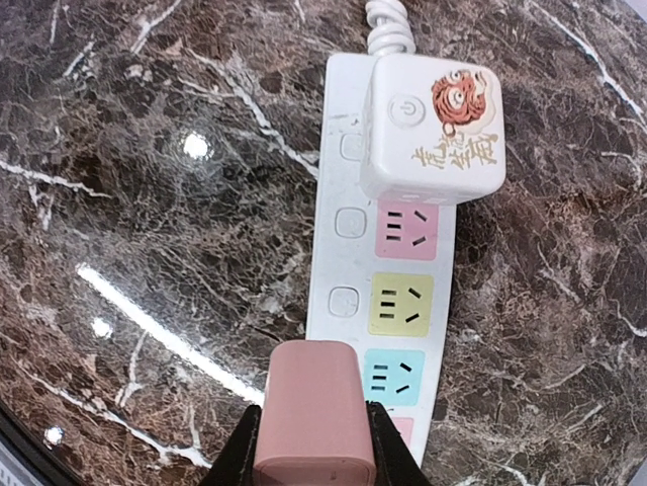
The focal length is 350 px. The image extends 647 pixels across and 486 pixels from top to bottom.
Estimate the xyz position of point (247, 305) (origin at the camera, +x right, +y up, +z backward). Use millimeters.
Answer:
(-42, -38, -213)

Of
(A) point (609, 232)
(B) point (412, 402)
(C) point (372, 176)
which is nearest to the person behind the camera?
(C) point (372, 176)

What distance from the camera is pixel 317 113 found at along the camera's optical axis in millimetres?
214

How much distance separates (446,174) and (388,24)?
123 mm

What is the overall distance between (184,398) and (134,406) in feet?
0.146

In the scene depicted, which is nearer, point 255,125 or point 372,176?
point 372,176

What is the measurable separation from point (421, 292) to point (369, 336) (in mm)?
37

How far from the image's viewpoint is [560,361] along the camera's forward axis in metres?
0.206

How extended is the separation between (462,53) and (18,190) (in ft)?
1.228

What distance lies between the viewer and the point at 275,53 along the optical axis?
0.707 feet

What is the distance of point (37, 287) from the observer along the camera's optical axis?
21.8 cm

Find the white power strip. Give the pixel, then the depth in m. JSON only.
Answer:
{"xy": [349, 218], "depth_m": 0.181}

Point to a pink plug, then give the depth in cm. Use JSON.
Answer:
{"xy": [308, 410], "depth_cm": 7.3}

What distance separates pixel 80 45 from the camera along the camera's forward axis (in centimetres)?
22.1

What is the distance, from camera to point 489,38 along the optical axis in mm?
212

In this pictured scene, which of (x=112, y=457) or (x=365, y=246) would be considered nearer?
(x=365, y=246)

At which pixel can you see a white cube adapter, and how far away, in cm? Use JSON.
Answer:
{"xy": [433, 127], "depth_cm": 12.3}

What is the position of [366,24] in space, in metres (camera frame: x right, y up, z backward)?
(0.037, 0.158, -0.214)

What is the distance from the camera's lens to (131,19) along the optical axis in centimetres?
22.0

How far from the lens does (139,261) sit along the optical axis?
0.216 m
